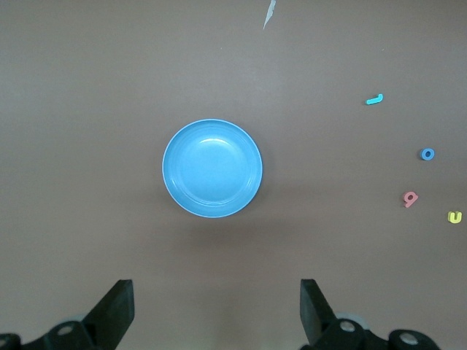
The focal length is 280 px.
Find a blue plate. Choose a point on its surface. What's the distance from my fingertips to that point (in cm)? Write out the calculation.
Where the fingertips would meet: at (218, 285), depth ≈ 16.4 cm
Blue plate: at (211, 162), depth ≈ 57.3 cm
Forward = object depth − fingertip depth = 57.3 − 16.4 = 40.9 cm
Right of the fingertips ≈ -3.8 cm
Down from the fingertips ≈ -9.4 cm
Total distance = √(forward² + right² + down²) = √(40.9² + (-3.8)² + (-9.4)²) = 42.1 cm
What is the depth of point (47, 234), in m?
0.610
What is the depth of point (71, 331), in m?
0.102
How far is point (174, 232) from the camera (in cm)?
60.7
